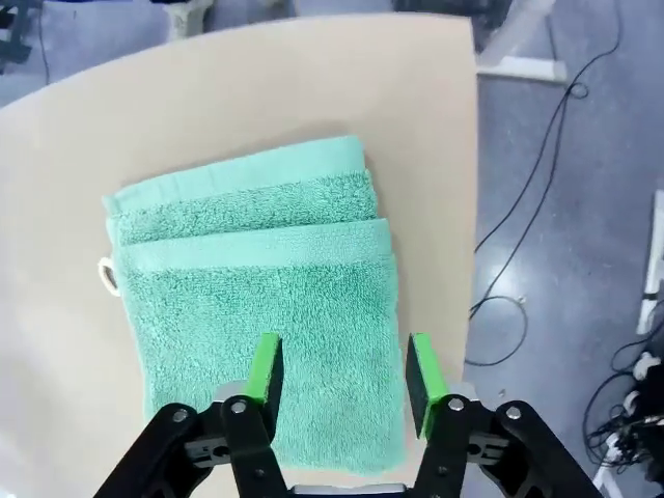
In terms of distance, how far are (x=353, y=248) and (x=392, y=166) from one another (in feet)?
0.17

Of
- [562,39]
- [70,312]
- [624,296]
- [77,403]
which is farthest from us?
[624,296]

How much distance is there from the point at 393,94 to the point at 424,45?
0.04m

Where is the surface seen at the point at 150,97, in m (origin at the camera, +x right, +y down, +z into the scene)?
(-0.118, -0.104, 0.208)

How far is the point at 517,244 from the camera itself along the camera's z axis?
1.04 meters

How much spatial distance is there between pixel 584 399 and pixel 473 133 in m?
1.38

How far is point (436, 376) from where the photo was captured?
11.7cm

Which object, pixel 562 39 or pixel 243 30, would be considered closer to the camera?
pixel 243 30

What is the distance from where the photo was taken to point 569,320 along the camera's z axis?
1059mm

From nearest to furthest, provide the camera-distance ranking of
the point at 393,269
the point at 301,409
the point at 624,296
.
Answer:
the point at 393,269 < the point at 301,409 < the point at 624,296

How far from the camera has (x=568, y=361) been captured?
3.567 feet

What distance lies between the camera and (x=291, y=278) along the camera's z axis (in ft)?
0.64

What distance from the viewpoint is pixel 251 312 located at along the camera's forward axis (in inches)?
8.07

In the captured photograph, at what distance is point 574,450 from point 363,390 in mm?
1526

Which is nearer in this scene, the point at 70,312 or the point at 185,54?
the point at 185,54

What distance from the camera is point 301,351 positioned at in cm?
20.2

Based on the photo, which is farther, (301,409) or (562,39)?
(562,39)

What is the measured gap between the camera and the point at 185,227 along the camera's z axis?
0.21m

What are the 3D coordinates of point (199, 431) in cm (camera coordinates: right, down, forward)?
(-3.9, 5.1, 9.8)

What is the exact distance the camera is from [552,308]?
1.06 m

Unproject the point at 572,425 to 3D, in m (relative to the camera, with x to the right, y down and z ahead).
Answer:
(0.912, 0.643, 1.133)

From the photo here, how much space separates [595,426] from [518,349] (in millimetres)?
558

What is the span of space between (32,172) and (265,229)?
22.6cm
